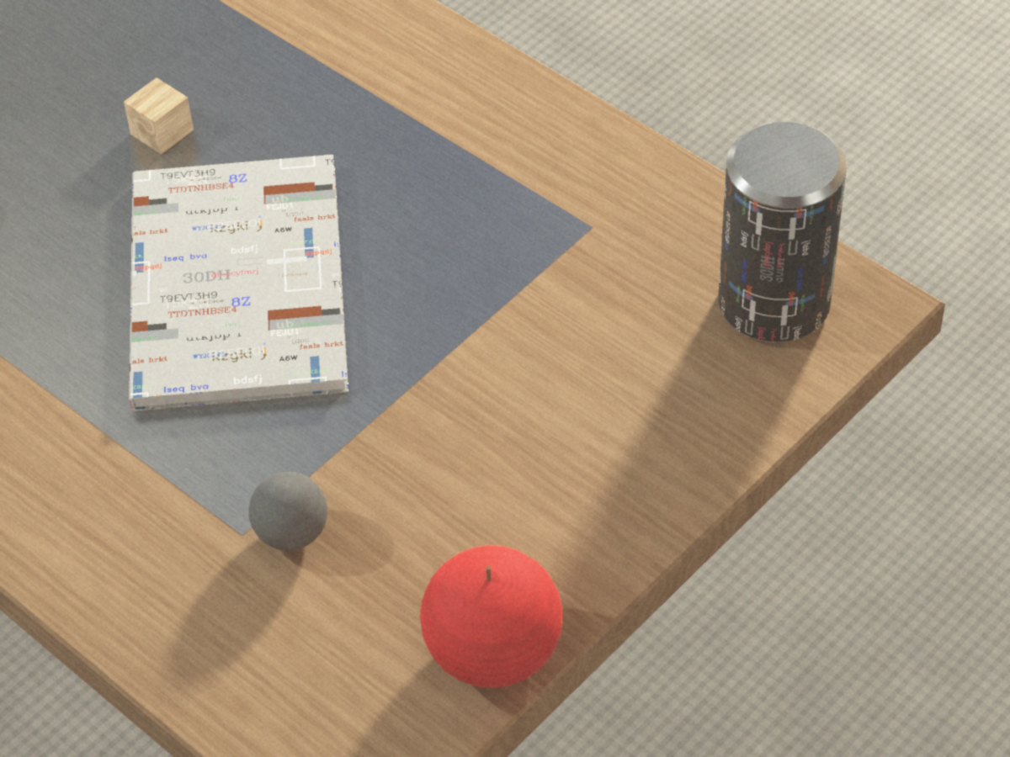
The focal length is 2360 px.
Operator: i need the depth for the spot at pixel column 273, row 288
Use metres.
Robot: ~1.40 meters
Operator: depth from camera for the can near column 780, row 230
Use metres.
Robot: ~1.30 meters
Operator: camera distance: the ball near column 288, row 510 less than the cube near column 158, row 115? Reply YES or NO.
Robot: YES
Operator: Determine whether the spot at pixel column 848, row 183 is positioned farther from the camera than the book near column 236, row 283. Reply YES or NO.
Robot: YES
